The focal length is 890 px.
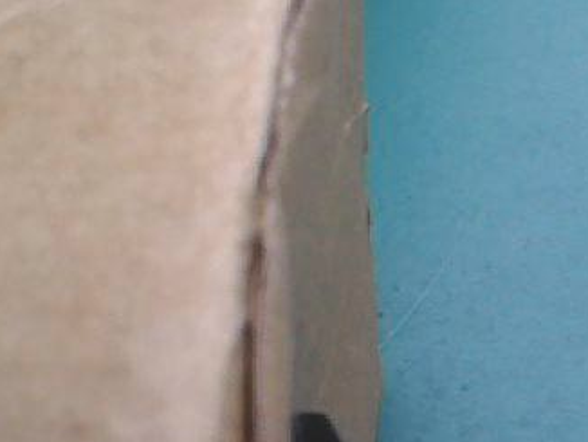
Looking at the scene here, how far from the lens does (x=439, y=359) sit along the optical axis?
0.812 ft

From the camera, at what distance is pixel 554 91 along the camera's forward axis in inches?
10.93

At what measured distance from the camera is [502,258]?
257mm

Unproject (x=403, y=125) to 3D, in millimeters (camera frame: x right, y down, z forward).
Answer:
(34, -30, 280)

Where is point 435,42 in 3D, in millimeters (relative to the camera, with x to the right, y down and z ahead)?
(45, -57, 291)

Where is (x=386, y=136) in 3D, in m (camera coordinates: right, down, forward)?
(0.029, -0.026, 0.279)

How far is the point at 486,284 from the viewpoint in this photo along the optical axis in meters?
0.26

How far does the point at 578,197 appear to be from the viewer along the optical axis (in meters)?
0.26

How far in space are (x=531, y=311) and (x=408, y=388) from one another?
40mm

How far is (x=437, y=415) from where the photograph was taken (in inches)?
9.49

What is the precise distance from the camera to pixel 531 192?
10.41 inches

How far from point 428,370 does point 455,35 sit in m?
0.11

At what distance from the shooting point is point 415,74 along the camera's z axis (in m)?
0.29

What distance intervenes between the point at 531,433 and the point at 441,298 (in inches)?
1.71

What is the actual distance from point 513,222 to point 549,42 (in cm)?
6.3

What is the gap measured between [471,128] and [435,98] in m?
0.02

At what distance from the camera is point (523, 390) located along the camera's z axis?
24.1 cm
